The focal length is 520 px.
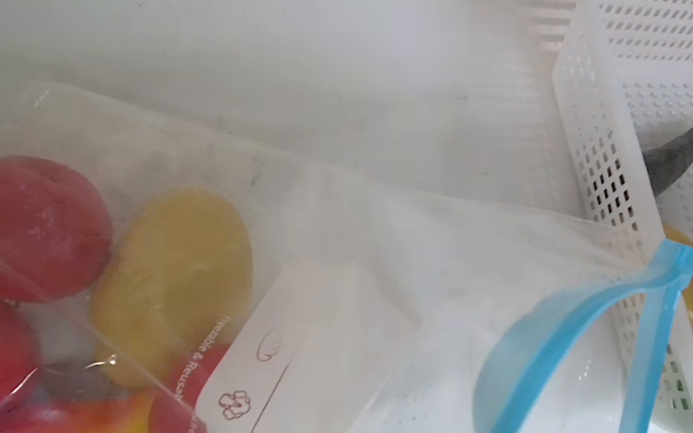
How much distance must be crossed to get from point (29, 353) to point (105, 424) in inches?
1.75

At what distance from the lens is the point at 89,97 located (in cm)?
34.7

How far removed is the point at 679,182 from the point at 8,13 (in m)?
0.48

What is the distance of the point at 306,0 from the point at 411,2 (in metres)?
0.08

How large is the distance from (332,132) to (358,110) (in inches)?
0.98

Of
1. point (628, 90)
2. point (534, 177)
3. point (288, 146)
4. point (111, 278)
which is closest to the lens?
point (111, 278)

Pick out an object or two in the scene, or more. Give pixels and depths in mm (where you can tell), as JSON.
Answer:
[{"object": "dark eggplant", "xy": [677, 155], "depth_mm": 365}, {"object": "blue zipper", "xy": [551, 337]}, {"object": "zip-top bag", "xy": [360, 240]}, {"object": "yellow-brown potato", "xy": [174, 281]}]

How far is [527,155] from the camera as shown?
0.39 metres

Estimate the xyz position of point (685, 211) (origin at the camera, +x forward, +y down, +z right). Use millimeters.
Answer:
(395, -4, 295)

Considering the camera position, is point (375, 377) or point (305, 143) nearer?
point (375, 377)

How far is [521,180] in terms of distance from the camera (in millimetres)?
378

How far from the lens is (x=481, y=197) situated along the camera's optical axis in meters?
0.37

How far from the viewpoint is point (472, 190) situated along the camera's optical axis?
0.37 m

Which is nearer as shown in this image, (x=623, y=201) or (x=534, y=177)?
(x=623, y=201)

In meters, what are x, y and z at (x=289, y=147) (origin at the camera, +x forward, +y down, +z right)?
(0.357, -0.042, -0.032)

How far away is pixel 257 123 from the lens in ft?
1.17

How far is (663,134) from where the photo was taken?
415 mm

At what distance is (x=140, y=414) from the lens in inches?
9.86
